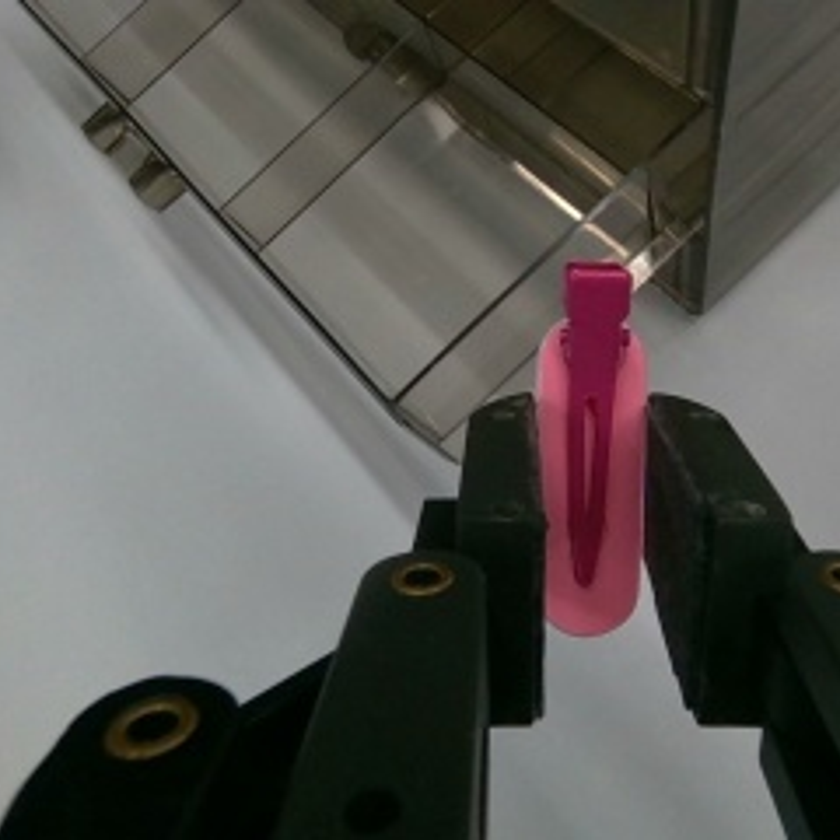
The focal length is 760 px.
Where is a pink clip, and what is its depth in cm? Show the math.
Location: (589, 358)
Edge pixels: (591, 264), (591, 631)
Size in pixels = 631 - 264 = 367 px
Actual size ≈ 5.0 cm
Depth = focal length * actual size / size in pixels = 760 * 5.0 / 367 = 10.4 cm
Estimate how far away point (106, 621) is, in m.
0.194
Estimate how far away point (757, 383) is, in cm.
18.6
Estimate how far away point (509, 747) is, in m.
0.167
